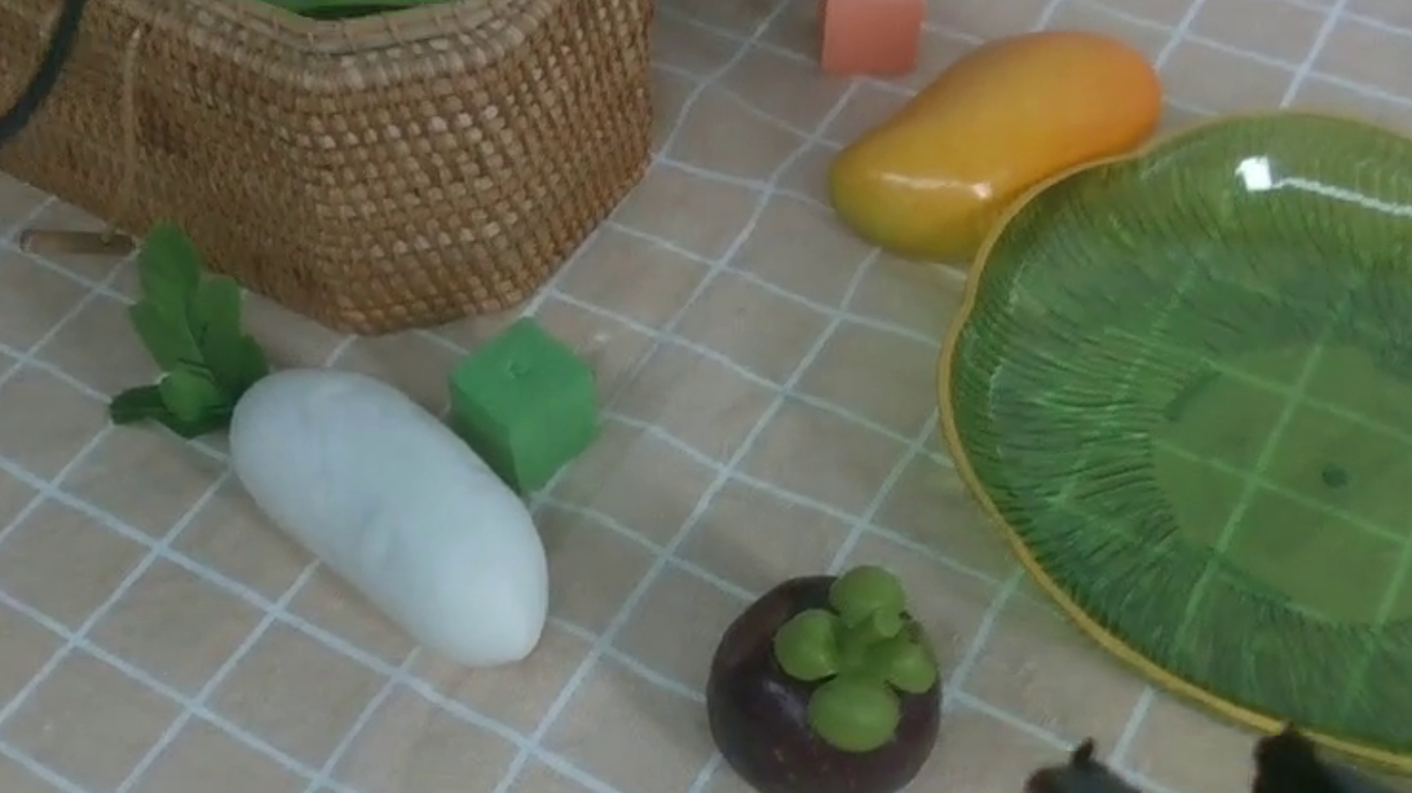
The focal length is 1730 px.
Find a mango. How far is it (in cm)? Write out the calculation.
Position in the image: (1044, 104)
Opposite edges: (858, 230), (1129, 48)
Span in the image = √((1129 − 858)² + (230 − 48)²) = 326 px
Physical span ≈ 11.3 cm
Depth = focal length × physical span ÷ span in the image = 1730 × 11.3 ÷ 326 = 60.0 cm
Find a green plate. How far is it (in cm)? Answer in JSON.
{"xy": [1315, 375], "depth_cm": 57.0}
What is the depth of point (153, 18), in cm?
53.7
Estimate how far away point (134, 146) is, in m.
0.596
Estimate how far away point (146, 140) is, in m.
0.592
